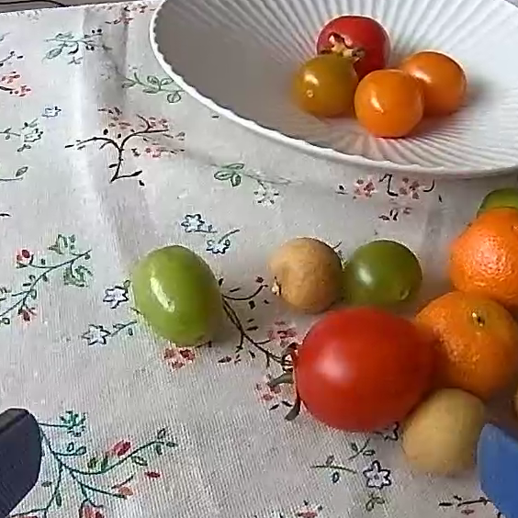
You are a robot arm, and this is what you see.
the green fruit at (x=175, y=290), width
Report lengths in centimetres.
~2.6cm
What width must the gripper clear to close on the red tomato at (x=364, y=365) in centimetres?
~3.9cm
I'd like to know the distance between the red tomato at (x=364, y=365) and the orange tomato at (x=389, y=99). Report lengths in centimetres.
~14.0cm
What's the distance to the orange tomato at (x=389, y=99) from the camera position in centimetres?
~28.2cm
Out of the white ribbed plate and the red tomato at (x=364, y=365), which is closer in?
The red tomato
